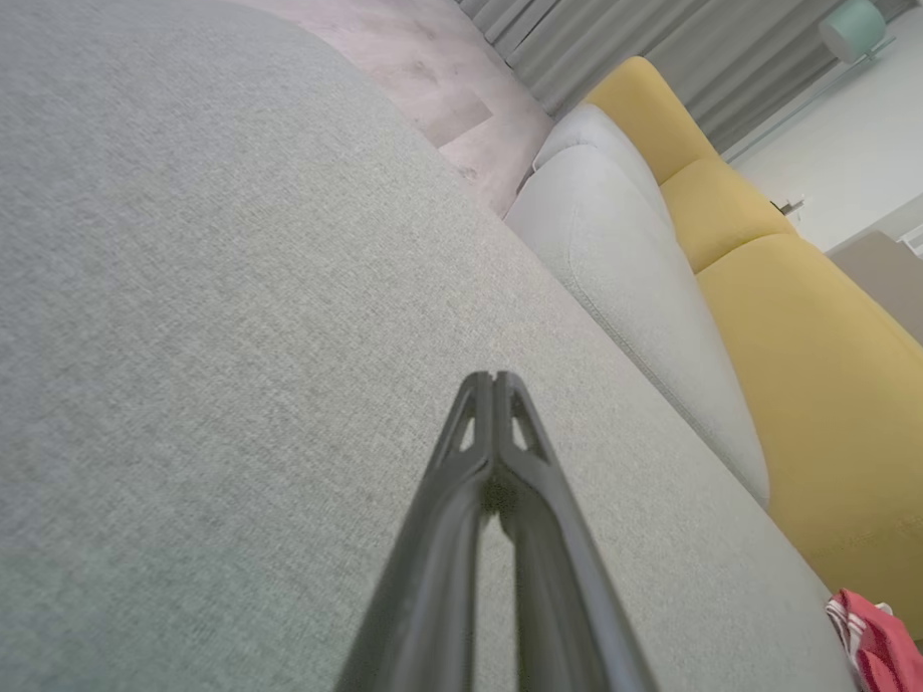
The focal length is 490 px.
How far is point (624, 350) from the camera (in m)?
0.655
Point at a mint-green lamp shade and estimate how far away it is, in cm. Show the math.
Position in the image: (857, 29)
Edge pixels: (834, 9), (875, 50)
Span in the image = sqrt((875 - 834)^2 + (50 - 9)^2) = 58 px
Actual span: about 30.5 cm
Depth = focal length * actual span / span in the image = 490 * 30.5 / 58 = 257.7 cm
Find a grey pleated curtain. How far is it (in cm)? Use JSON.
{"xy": [653, 38], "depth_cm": 304.7}
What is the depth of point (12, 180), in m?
0.144
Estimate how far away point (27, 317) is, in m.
0.128
